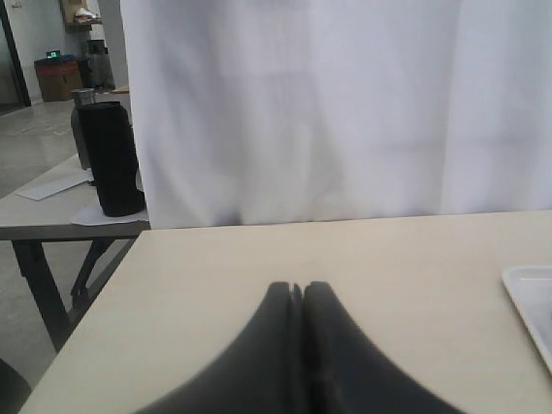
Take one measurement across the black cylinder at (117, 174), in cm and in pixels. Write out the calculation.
Actual size ≈ 18.1 cm
Endpoints: (100, 102), (128, 216)
Apparent size = √((128 - 100)² + (216 - 102)²) = 117 px
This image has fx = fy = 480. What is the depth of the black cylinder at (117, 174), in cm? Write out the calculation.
Distance = focal length · actual size / apparent size = 480 · 18.1 / 117 = 74.3 cm
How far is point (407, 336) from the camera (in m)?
0.448
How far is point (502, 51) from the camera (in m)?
0.591
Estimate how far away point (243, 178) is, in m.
0.657
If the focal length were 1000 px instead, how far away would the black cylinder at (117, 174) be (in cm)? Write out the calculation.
Distance = focal length · actual size / apparent size = 1000 · 18.1 / 117 = 154.7 cm
